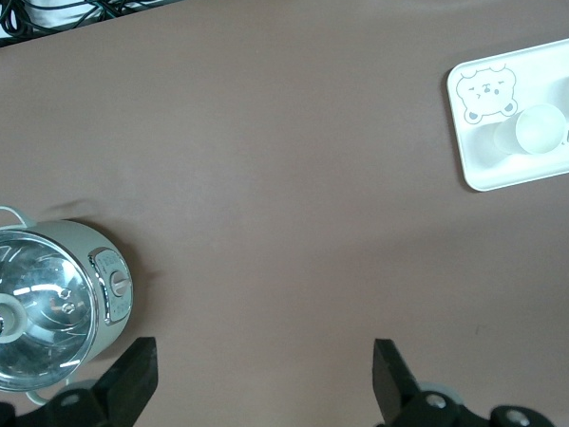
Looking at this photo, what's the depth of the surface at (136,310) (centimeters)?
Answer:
approximately 66.5 centimeters
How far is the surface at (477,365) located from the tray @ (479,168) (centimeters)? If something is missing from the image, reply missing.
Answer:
approximately 35.6 centimeters
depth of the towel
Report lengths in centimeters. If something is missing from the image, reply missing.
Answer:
missing
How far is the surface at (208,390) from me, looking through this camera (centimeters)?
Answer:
approximately 67.0 centimeters
